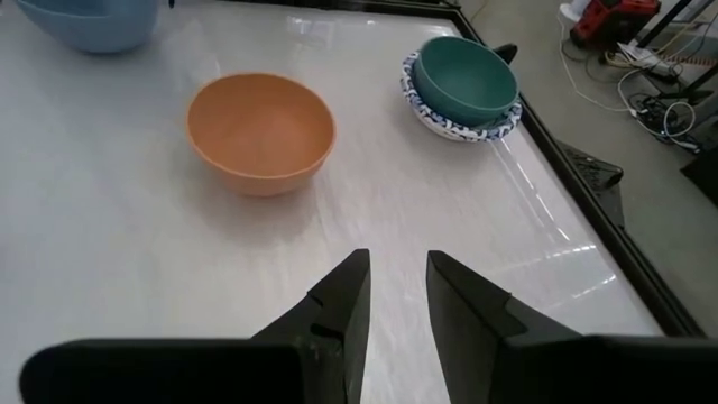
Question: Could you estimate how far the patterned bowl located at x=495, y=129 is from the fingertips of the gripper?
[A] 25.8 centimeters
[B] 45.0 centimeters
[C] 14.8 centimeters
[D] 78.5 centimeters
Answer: [B]

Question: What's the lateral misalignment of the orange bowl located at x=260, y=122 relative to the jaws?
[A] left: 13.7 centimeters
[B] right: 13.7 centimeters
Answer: [A]

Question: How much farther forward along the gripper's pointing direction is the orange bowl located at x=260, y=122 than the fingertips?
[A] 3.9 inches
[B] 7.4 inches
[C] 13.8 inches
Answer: [C]

